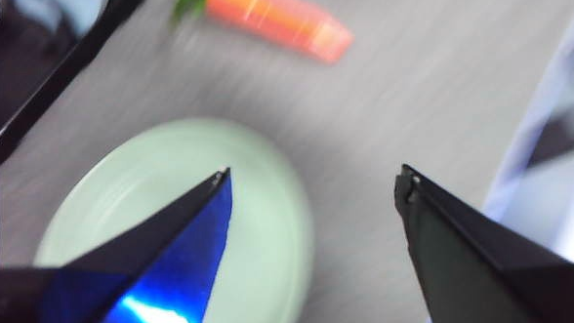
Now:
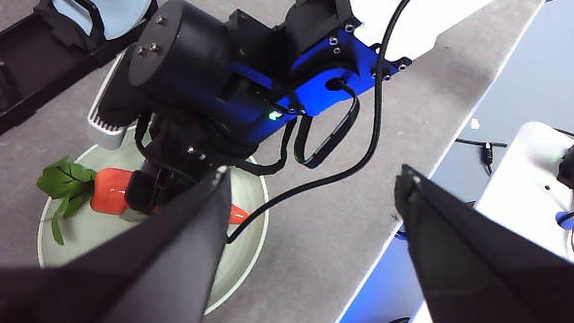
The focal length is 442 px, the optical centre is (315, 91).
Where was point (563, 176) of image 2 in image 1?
out of view
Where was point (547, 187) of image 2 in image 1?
out of view
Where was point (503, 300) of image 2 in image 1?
on the gripper
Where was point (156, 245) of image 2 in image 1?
on the gripper
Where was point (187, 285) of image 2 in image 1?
on the gripper
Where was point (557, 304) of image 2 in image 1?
on the gripper
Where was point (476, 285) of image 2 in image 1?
on the gripper
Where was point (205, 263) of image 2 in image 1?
on the gripper
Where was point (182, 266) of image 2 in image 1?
on the gripper
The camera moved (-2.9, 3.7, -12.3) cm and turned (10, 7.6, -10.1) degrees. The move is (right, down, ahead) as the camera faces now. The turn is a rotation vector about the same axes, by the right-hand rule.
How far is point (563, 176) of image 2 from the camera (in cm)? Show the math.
Match in image 1: out of view, so can't triangulate
Depth by eye: about 48.1 cm
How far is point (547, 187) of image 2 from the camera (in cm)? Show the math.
Match in image 1: out of view, so can't triangulate
Depth by eye: about 47.8 cm
